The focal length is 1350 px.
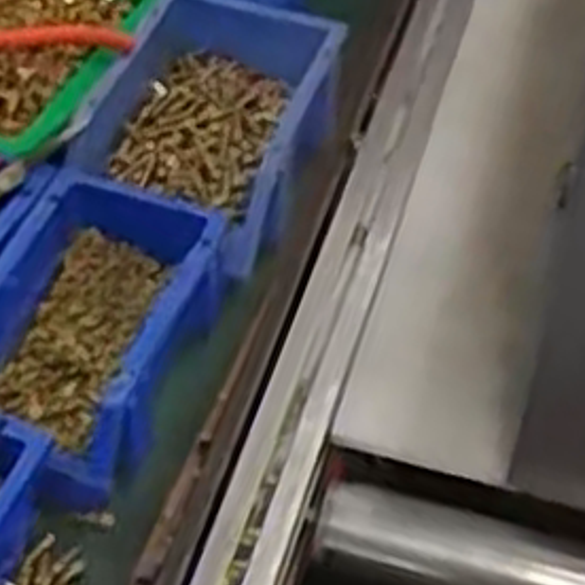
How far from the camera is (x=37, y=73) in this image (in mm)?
815

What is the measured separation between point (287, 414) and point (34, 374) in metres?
0.143

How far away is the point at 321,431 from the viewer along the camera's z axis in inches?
29.74

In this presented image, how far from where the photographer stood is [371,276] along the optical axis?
2.710ft

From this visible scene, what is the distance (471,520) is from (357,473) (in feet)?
0.216

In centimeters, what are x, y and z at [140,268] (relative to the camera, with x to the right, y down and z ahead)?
(-8.4, -1.4, 74.7)

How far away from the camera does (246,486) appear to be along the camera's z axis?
2.383ft

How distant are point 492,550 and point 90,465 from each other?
0.223m

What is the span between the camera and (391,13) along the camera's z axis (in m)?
1.039

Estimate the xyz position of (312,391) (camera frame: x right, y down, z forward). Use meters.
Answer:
(0.011, 0.055, 0.770)

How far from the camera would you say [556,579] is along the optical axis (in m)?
0.712

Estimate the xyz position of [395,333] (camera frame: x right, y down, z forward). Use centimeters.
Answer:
(6.0, 2.4, 79.5)

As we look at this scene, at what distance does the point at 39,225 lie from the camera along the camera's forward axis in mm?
734

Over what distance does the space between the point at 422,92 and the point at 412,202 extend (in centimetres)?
11.4

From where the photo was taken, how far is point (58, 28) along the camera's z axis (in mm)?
816

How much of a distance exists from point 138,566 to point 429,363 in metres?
0.214

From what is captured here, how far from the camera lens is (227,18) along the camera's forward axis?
2.773 feet

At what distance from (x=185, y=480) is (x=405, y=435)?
0.131 meters
